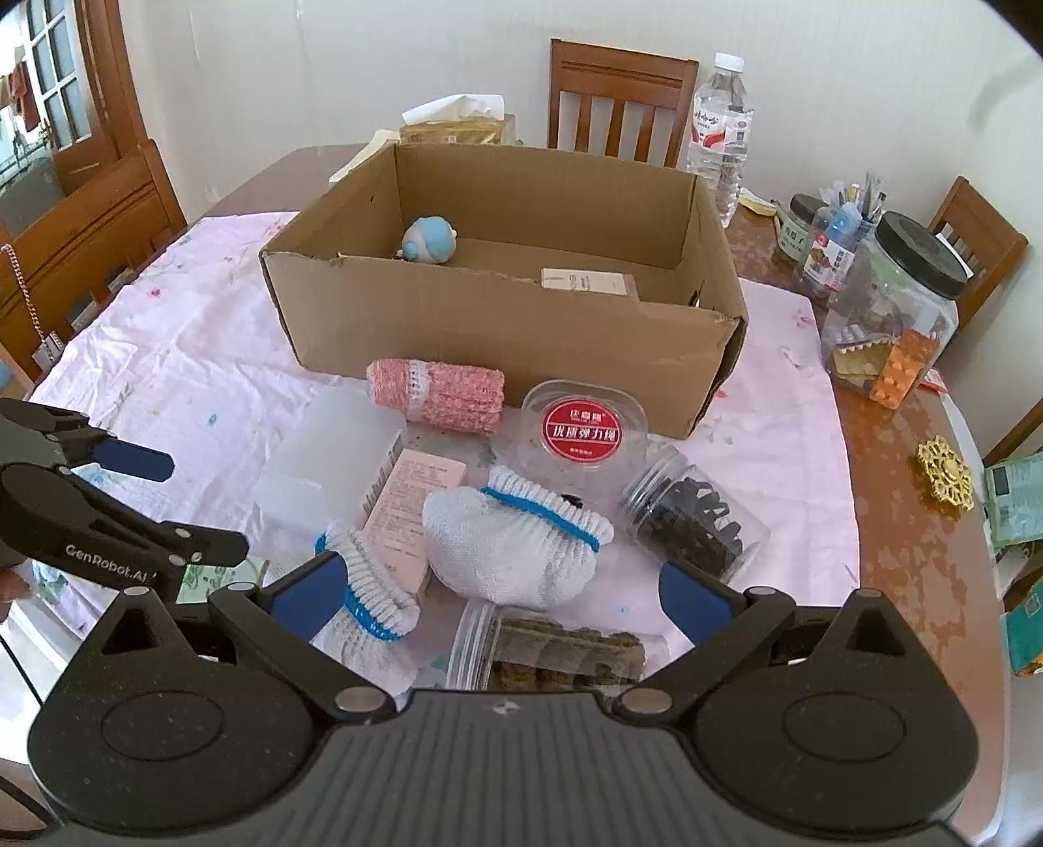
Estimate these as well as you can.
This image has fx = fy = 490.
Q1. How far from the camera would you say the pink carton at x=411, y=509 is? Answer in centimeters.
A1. 24.7 cm from the camera.

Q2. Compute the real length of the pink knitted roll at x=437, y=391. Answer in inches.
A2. It's 3.0 in long.

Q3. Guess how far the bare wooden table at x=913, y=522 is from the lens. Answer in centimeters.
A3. Somewhere near 27.0 cm.

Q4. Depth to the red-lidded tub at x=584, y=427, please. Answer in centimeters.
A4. Looks like 26.7 cm.

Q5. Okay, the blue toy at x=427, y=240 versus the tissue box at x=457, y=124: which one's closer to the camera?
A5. The closer one is the blue toy.

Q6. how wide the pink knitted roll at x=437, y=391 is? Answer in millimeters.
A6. That'd be about 37 mm.

